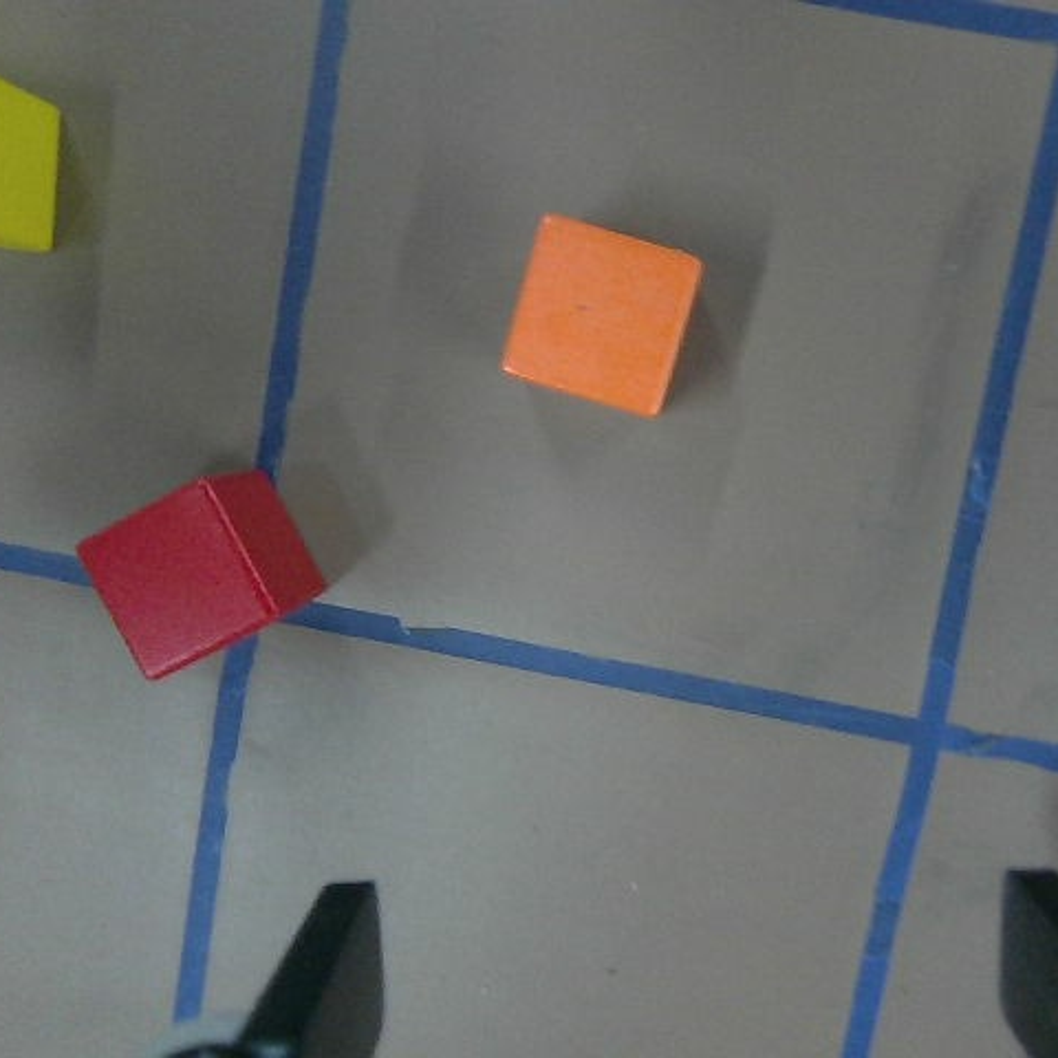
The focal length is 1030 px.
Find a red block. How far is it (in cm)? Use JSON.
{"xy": [210, 563], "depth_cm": 31.3}
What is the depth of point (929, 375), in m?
0.346
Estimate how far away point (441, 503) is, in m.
0.359
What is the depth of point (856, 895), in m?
0.367
